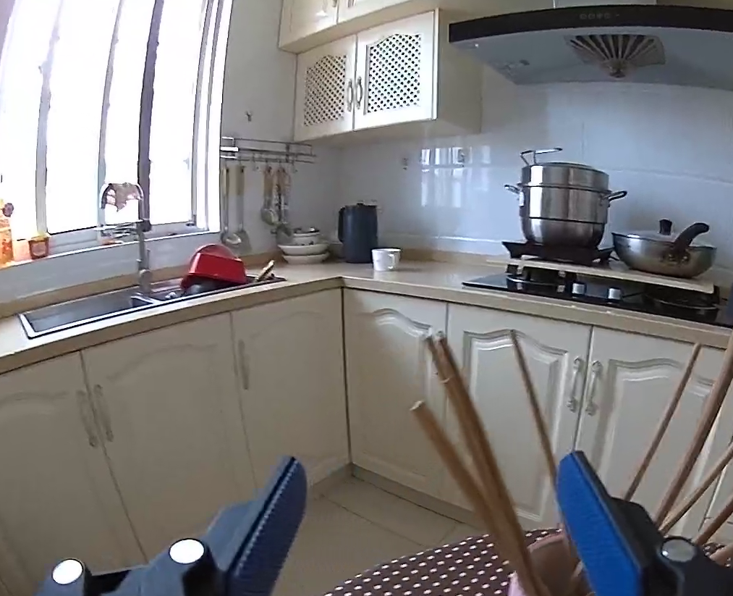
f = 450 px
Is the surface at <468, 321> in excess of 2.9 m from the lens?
No.
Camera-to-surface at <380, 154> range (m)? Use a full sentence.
The distance between the lens and the surface at <380, 154> is 2.018 m.
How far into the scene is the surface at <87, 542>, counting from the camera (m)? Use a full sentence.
In camera coordinates, the surface at <87, 542> has a depth of 0.829 m.
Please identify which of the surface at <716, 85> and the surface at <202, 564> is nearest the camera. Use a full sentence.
Between the surface at <716, 85> and the surface at <202, 564>, the one that comes first in depth is the surface at <202, 564>.
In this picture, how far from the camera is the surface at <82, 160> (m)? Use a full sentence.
The photo places the surface at <82, 160> at a depth of 1.329 m.
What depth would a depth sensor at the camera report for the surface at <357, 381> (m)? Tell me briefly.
The depth of the surface at <357, 381> is 1.501 m.
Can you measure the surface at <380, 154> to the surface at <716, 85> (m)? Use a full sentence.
The surface at <716, 85> lies at a distance from the surface at <380, 154> of about 1.456 m.
